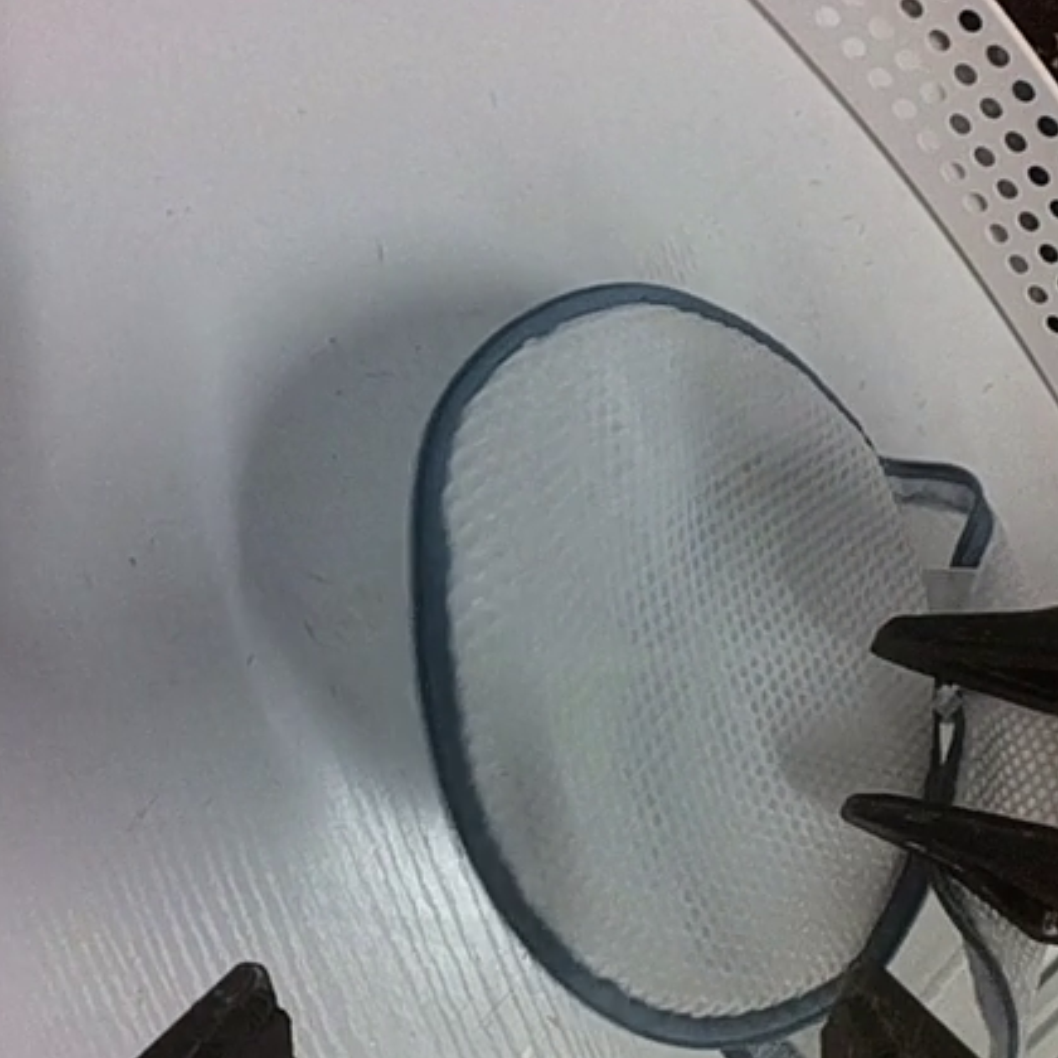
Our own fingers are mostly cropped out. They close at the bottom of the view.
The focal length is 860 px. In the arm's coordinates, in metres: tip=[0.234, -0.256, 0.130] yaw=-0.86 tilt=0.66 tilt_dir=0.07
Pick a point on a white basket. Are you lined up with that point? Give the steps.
White basket: at (928, 59)
Going straight down, the gripper lands at: (353, 815)
Offset right in the picture: about 0.171 m
Offset up in the picture: about 0.240 m
Picture right, in the arm's axes = (cos(yaw), sin(yaw)) = (cos(-0.86), sin(-0.86)) = (0.652, -0.758)
Picture up, in the arm's axes = (-sin(yaw), cos(yaw)) = (0.758, 0.652)
Move = offset right * picture right + offset up * picture up = 0.171 * (0.652, -0.758) + 0.240 * (0.758, 0.652) = (0.293, 0.027) m
Target = tip + move = (0.234, -0.256) + (0.293, 0.027) = (0.527, -0.229) m
Length of the move = sqrt(0.293^2 + 0.027^2) = 0.294 m
Lined up (within 0.02 m)? 0.294 >= 0.02, so no
